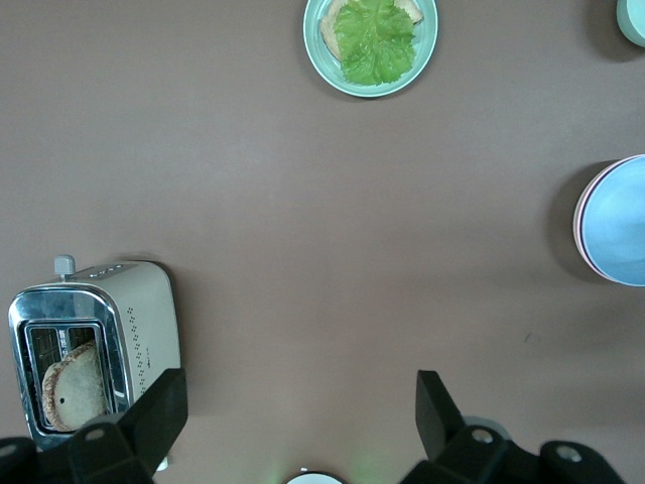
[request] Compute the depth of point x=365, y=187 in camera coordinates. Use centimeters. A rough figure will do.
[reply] That's 63 centimeters.
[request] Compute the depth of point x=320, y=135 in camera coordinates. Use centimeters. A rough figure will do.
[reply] That's 62 centimeters.
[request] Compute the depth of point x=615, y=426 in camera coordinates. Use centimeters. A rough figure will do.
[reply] That's 68 centimeters.
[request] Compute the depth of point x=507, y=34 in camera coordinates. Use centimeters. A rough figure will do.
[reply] That's 59 centimeters.
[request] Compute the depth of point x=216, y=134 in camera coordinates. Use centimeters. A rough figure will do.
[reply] That's 63 centimeters.
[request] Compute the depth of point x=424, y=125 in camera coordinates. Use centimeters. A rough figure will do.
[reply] That's 61 centimeters.
